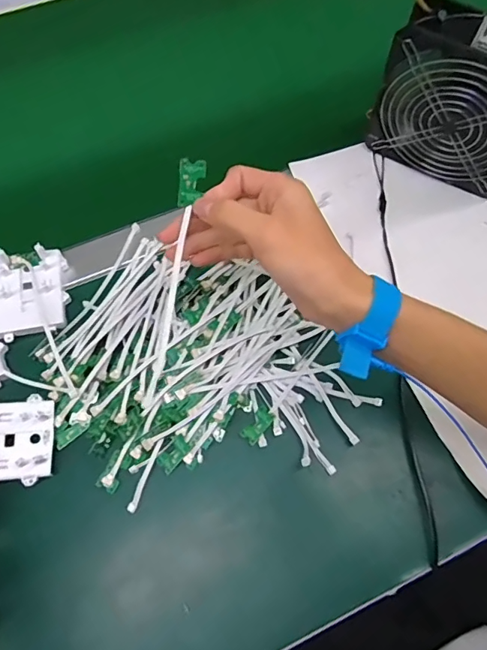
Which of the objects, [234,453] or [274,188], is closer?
[274,188]

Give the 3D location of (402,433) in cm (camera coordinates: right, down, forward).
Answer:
(13.6, 9.2, 39.6)

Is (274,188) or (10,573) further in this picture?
(10,573)

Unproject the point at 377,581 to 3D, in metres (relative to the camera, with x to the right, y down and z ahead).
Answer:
(0.102, 0.194, 0.361)

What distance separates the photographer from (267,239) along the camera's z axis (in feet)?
0.943

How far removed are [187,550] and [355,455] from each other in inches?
5.92

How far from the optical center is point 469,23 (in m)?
0.379

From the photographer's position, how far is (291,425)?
400 millimetres

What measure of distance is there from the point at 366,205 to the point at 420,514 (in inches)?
11.62

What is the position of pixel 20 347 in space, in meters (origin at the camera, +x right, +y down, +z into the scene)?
(-0.203, 0.019, 0.445)

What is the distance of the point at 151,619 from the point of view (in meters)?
0.362

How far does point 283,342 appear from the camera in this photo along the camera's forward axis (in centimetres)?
41.8

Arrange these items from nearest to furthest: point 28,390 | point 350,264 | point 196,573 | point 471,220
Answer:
point 350,264 → point 196,573 → point 28,390 → point 471,220

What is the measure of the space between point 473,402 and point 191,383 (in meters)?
0.219

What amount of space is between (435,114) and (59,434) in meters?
0.439

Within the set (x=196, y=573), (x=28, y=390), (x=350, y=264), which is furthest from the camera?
(x=28, y=390)

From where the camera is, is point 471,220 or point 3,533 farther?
point 471,220

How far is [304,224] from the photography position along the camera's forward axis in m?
0.293

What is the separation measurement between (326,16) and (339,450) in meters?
1.024

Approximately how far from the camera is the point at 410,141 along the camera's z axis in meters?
0.458

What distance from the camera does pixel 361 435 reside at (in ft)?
1.303

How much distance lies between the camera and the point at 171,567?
37.1 cm

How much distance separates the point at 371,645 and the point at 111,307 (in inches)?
16.35
